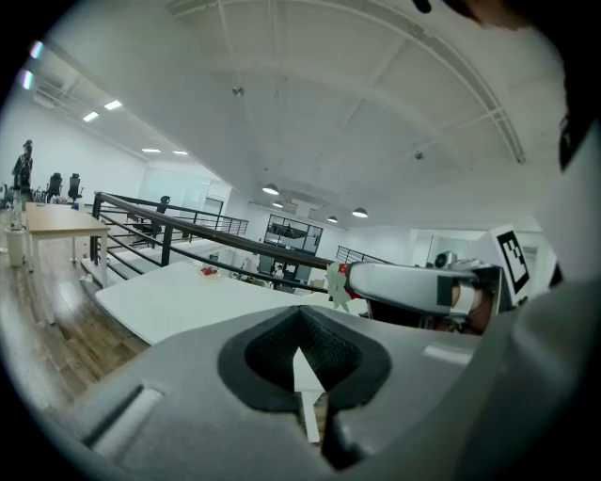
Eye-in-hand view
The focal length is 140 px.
Q1. Distance of the strawberry @ 207,272 from the lens? A rough figure will do. Reply in plain English.
A1. The strawberry @ 207,272 sits 0.8 m from the camera.

Q2. How far is the spot at 198,248 from me, looking through this camera? A rough figure will do. Reply in plain English.
A2. Seen from the camera, the spot at 198,248 lies at a depth of 3.6 m.

Q3. I want to know how far the spot at 359,213 is from the camera. A rough figure will do. Reply in plain English.
A3. The depth of the spot at 359,213 is 4.7 m.

Q4. how far apart the spot at 403,186 and the strawberry @ 207,272
A rough figure will do. Reply in plain English.
A4. A string stretched from the spot at 403,186 to the strawberry @ 207,272 would measure 5.2 m.

Q5. Let me know the depth of the spot at 188,187. A rough figure will do. Reply in plain English.
A5. The range from the camera to the spot at 188,187 is 4.8 m.

Q6. Which one's nearer, the spot at 272,199 or the spot at 195,316? Reply in plain English.
A6. Of the spot at 272,199 and the spot at 195,316, the lower depth value goes to the spot at 195,316.

